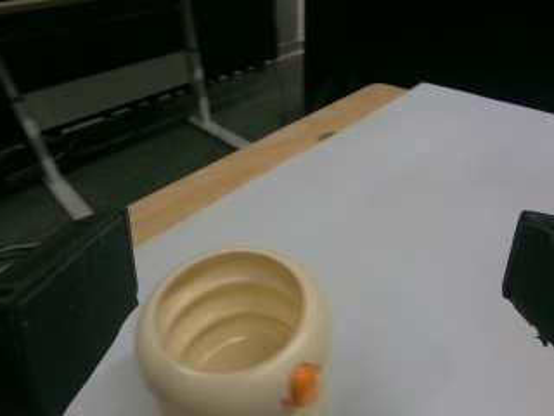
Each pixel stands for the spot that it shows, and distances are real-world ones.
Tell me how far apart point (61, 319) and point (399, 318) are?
280 mm

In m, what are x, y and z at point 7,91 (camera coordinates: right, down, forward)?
(-0.974, -0.423, 1.368)

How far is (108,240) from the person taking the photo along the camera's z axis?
3.09 inches

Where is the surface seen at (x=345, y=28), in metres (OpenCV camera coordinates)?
(0.235, -0.614, 1.279)

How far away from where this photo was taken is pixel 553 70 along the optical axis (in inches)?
30.92

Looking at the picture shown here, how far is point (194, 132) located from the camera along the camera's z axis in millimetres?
2025

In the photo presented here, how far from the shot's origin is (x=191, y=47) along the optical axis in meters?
1.698

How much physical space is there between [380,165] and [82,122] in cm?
197.6

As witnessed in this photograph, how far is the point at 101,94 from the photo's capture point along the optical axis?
1663 mm

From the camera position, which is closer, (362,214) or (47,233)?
(362,214)

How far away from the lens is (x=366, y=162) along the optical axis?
0.487 m

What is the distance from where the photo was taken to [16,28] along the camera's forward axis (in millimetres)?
1502

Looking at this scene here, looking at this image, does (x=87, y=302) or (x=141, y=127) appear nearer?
(x=87, y=302)

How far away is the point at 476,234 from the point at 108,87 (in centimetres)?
169.4

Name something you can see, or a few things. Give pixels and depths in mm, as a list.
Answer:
- pot (234, 333): 276 mm

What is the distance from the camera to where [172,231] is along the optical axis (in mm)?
398

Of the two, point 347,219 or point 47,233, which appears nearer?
point 347,219

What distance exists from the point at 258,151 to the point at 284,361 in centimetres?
41.7
